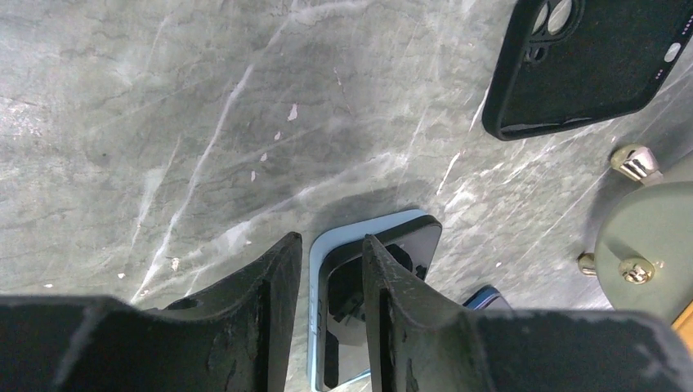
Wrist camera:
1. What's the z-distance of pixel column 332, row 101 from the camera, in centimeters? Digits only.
14.2
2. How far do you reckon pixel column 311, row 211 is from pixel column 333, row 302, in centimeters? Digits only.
4.6
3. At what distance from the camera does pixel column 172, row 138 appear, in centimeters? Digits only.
12.2
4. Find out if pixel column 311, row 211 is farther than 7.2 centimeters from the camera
yes
